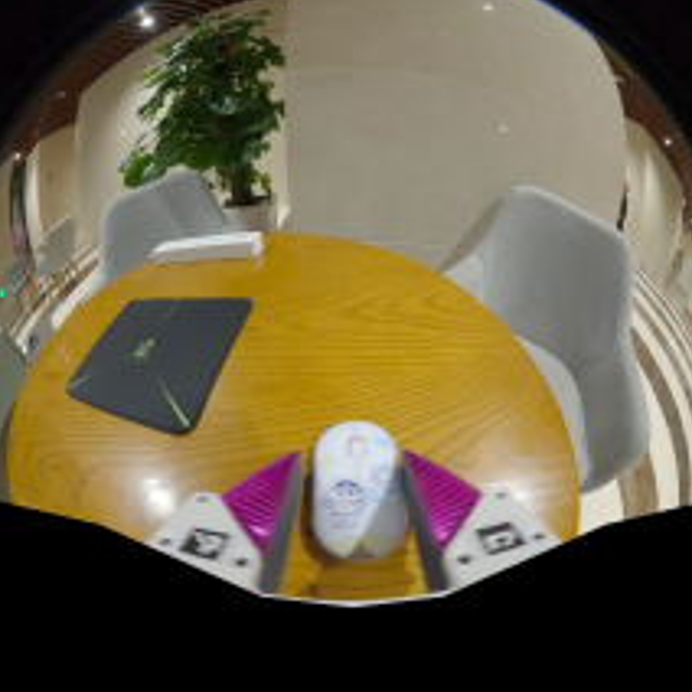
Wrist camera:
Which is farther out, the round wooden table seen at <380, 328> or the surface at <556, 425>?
The more distant is the round wooden table seen at <380, 328>.

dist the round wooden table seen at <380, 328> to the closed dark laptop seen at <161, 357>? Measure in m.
Close to 0.253 m.

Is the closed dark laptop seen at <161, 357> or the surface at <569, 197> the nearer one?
That's the closed dark laptop seen at <161, 357>.

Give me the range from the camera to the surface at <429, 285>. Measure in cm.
It's 38.1 cm away.

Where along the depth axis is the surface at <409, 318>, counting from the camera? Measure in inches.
Close to 12.9 in.

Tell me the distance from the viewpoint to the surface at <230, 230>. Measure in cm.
Close to 94.1 cm.

